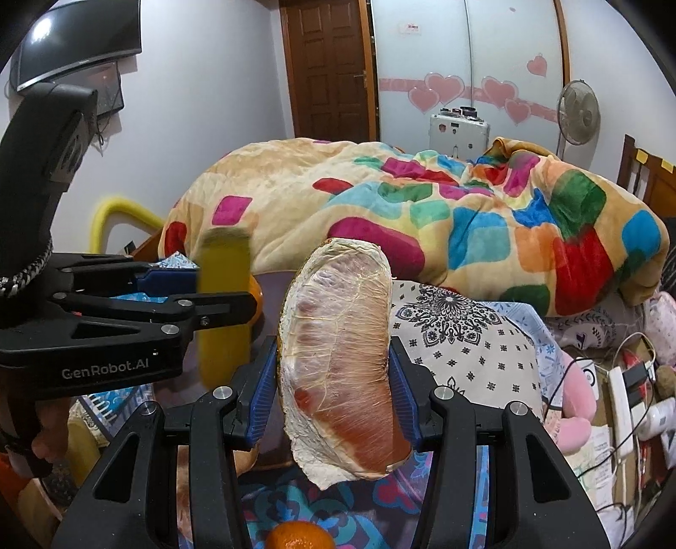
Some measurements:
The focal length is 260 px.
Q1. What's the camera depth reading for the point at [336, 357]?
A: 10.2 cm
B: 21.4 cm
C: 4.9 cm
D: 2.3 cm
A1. A: 10.2 cm

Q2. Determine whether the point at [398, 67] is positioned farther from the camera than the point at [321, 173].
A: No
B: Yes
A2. B: Yes

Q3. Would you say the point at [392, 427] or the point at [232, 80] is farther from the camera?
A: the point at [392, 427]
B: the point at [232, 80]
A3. B: the point at [232, 80]

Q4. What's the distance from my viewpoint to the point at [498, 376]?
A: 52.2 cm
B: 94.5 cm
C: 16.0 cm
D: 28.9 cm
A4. C: 16.0 cm

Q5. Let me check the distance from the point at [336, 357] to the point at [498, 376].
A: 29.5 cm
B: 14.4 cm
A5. B: 14.4 cm

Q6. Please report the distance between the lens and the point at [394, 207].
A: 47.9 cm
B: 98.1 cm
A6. A: 47.9 cm

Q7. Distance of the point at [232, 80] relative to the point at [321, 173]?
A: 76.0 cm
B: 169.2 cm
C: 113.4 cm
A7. B: 169.2 cm

